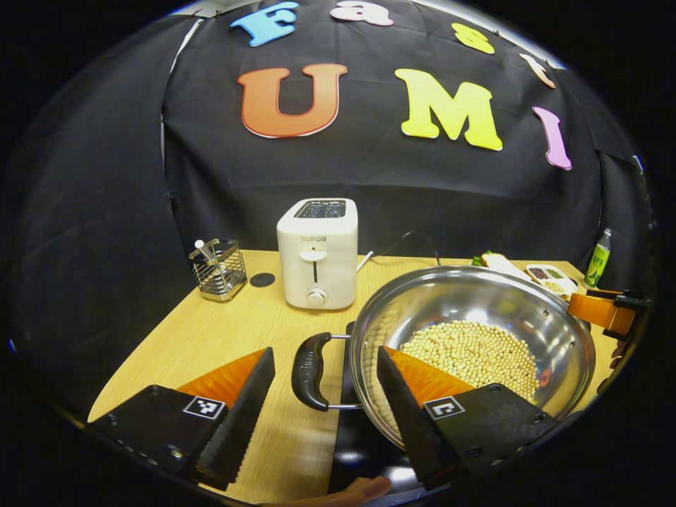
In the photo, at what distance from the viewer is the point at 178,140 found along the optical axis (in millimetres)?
457

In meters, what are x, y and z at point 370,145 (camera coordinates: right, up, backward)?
(0.087, 0.324, -0.527)

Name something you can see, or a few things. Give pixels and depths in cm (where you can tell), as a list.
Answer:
- steel pot [446,303]: 25.5 cm
- white toaster [317,253]: 29.3 cm
- wire utensil holder [219,260]
- black induction cooktop [351,436]

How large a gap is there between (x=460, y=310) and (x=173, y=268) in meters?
0.705

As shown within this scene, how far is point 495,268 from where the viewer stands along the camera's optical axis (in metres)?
0.408

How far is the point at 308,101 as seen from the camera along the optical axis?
0.471 meters

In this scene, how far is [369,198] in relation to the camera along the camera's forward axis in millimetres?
579

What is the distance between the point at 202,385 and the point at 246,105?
0.681 metres

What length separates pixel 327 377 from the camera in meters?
0.222

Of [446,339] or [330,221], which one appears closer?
[446,339]

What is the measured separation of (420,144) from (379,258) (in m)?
0.377

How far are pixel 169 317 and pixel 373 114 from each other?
0.702m

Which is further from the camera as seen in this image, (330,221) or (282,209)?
(282,209)

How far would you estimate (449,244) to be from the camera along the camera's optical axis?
24.65 inches

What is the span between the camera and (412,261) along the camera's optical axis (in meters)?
0.535

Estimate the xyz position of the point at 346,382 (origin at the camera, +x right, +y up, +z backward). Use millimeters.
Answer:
(9, -149, -194)

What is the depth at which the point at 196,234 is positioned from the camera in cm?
58.4

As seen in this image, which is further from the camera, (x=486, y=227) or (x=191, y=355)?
(x=486, y=227)
